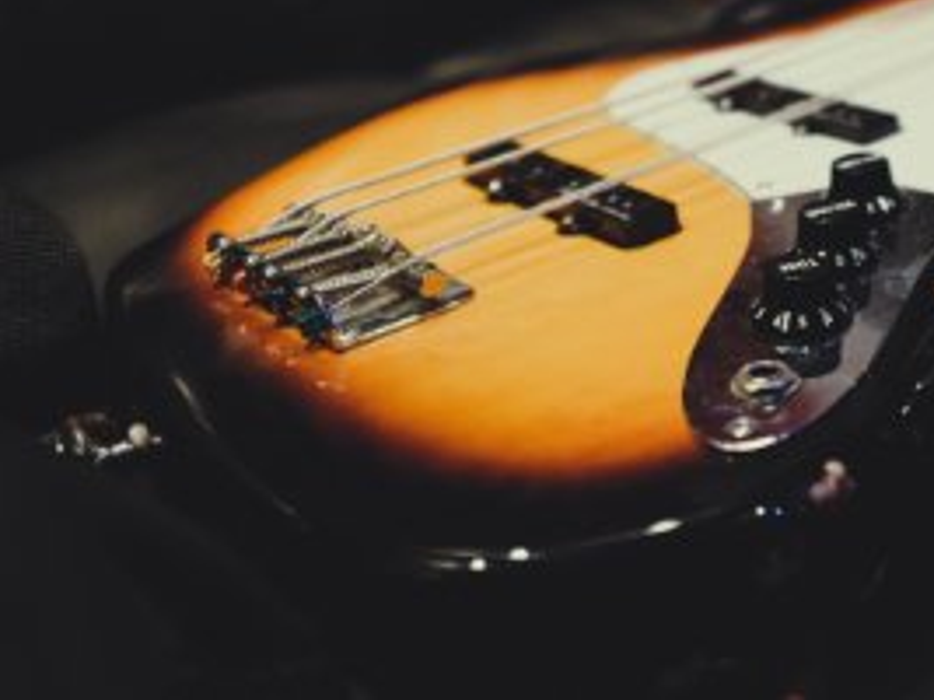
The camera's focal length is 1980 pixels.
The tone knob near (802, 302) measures 25 mm across.
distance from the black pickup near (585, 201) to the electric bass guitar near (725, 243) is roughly 48 mm
